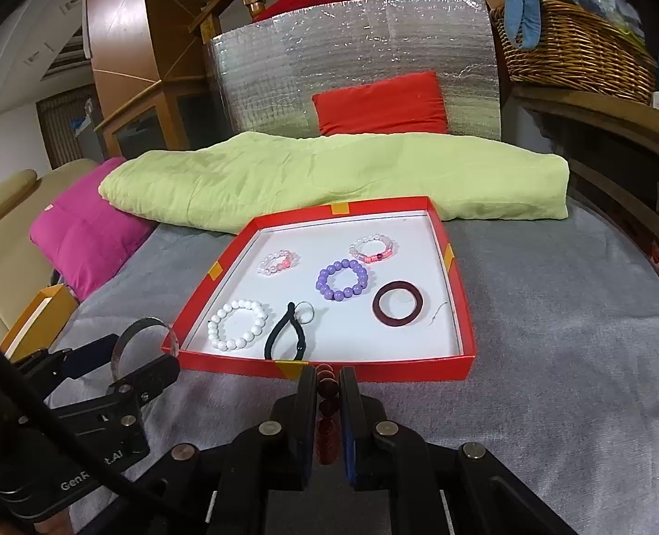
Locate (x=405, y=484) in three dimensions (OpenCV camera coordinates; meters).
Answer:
(0.019, 0.051, 0.051)

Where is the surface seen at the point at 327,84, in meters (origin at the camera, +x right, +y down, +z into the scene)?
(-0.003, -0.628, 0.820)

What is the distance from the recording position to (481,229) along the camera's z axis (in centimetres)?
35.0

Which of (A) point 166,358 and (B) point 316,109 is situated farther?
(B) point 316,109

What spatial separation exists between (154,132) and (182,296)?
850 mm

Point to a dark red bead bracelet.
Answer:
[327, 412]

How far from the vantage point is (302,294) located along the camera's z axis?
28.8 cm

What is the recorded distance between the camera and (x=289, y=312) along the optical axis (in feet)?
0.827

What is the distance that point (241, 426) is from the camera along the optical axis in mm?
176

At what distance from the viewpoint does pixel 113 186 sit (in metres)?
0.450

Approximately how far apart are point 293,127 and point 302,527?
107.5 centimetres

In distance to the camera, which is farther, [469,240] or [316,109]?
[316,109]

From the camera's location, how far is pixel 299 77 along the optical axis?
820 millimetres

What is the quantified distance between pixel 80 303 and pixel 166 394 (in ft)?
1.338

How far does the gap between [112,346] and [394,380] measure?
21.2 cm

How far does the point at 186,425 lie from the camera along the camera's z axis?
0.596 ft

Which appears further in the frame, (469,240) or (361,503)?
(469,240)

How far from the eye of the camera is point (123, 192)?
1.472 feet
